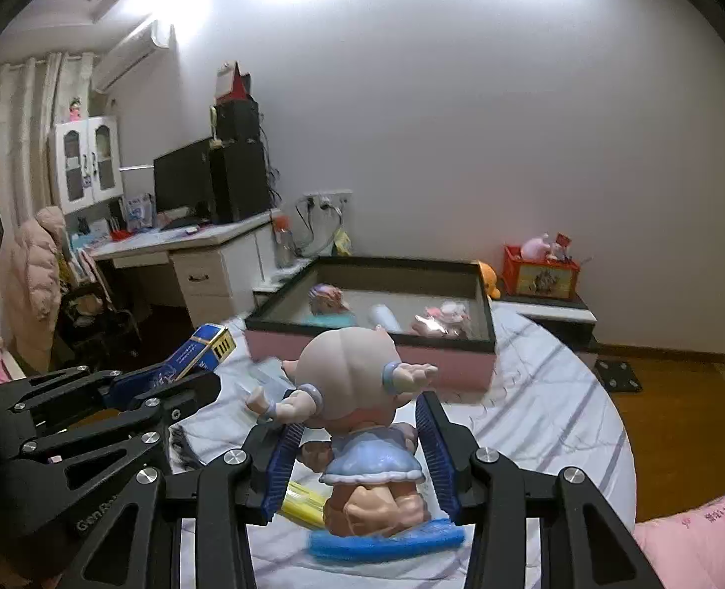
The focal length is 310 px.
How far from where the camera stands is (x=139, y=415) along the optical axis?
8.8cm

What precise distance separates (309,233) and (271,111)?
0.689m

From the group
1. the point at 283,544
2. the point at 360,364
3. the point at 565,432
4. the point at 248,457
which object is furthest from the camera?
the point at 565,432

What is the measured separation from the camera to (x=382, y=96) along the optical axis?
1179 millimetres

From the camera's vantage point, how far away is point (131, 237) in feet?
5.318

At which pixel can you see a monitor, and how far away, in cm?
(185, 180), 139.5 cm

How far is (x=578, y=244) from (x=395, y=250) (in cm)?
92.8

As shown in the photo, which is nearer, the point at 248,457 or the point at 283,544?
the point at 248,457

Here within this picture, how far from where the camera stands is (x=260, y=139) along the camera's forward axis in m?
1.304

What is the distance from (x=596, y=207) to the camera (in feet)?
3.640

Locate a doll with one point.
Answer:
[360,379]

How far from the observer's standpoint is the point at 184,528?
14.8 cm

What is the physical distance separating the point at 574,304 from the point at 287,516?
1319 millimetres

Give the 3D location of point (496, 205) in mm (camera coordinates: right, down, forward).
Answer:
(603, -411, 1262)

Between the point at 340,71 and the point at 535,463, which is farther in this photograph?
the point at 340,71

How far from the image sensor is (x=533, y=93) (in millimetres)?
994

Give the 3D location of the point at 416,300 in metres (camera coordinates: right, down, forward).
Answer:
(0.084, 0.010, 0.476)

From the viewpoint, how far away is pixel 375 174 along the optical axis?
1343mm

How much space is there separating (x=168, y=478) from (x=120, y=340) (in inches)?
79.76

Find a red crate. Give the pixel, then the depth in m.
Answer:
(539, 277), 1.129 m

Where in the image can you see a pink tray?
(444, 367)
